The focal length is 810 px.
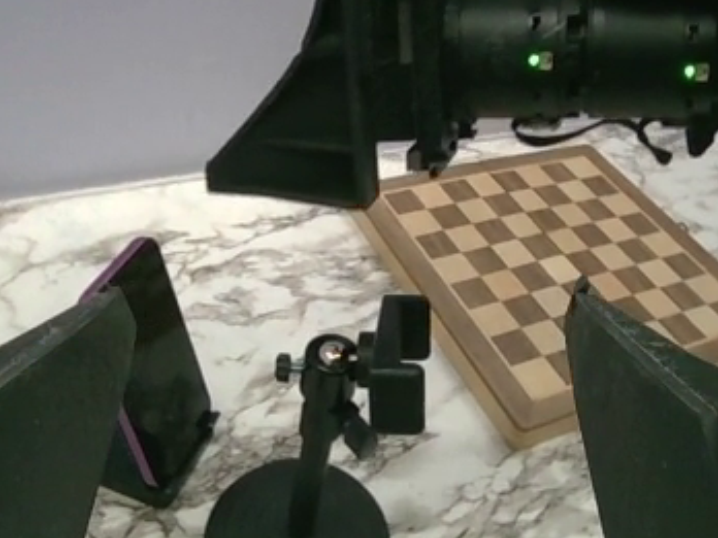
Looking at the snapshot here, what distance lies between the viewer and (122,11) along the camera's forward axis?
64.2cm

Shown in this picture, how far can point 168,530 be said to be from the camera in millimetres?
504

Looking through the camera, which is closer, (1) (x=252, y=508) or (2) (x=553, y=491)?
(1) (x=252, y=508)

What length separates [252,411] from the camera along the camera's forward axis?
0.576 meters

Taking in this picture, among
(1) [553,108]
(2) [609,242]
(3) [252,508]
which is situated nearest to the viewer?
(1) [553,108]

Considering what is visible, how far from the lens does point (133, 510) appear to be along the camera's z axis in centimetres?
51.0

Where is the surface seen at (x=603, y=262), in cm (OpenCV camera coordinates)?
(21.6, -0.6, 71.0)

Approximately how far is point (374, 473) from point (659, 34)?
359 mm

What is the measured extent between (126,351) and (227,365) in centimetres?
45.6

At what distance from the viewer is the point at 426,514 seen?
535 mm

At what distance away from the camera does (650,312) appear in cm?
66.9

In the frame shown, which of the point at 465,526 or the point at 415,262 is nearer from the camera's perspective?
the point at 465,526

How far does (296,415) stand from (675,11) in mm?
387

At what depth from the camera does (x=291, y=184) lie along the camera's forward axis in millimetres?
334

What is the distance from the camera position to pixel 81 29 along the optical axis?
63.8cm

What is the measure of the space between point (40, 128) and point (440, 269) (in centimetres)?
35.8

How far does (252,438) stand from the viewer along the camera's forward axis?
0.560 meters

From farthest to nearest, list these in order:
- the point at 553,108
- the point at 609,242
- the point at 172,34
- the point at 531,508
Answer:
the point at 609,242
the point at 172,34
the point at 531,508
the point at 553,108

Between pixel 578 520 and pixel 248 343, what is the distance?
0.267m

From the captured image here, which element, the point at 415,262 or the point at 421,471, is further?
the point at 415,262

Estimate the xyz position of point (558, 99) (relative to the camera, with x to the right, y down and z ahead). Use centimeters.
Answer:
(7.9, -6.7, 31.4)

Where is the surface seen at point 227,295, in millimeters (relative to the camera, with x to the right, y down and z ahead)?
(-105, 21, 655)

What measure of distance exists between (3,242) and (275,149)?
425 mm
